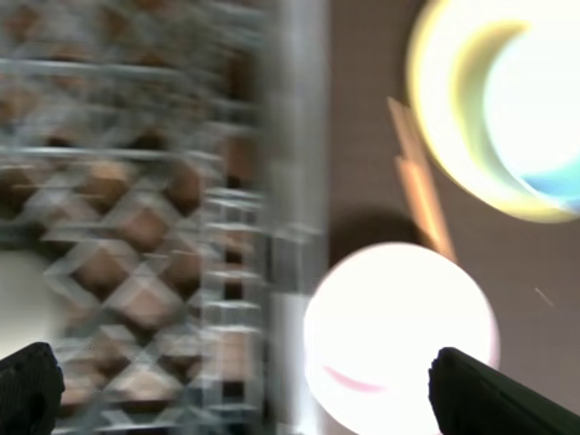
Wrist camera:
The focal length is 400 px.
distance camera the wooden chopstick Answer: Around 0.297m.
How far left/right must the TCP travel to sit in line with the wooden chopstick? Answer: 0.125m right or so.
